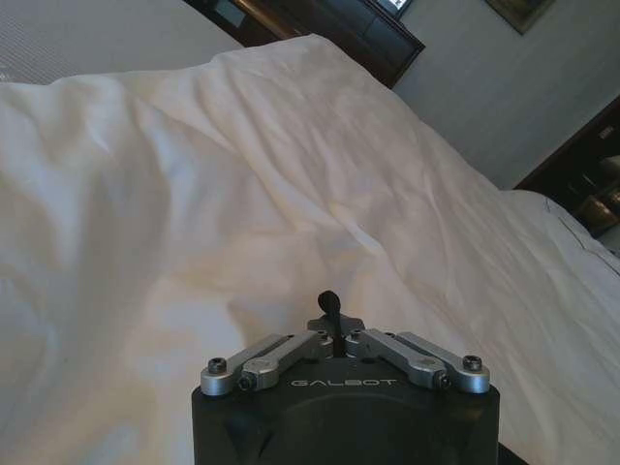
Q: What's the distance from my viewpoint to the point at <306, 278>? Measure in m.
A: 0.267
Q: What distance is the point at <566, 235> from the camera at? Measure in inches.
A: 48.8
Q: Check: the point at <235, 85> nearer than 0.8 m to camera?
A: Yes
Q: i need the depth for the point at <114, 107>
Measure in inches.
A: 10.0
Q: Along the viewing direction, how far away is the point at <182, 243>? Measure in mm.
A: 245
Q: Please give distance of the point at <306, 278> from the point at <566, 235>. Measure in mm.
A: 1282
